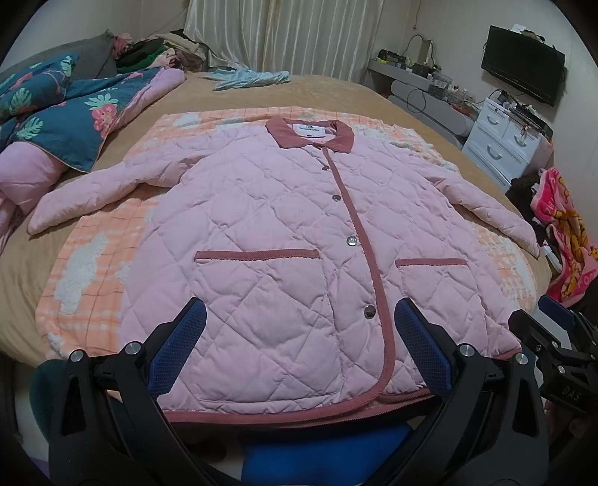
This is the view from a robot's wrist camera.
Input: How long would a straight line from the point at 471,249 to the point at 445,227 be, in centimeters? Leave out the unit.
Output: 6.4
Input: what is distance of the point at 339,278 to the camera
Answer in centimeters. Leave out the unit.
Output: 25.4
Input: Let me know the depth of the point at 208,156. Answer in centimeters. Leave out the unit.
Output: 41.2
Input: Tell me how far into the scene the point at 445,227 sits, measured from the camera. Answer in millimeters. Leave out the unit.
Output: 355
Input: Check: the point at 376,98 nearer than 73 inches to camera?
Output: yes
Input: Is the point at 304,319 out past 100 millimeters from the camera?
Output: yes
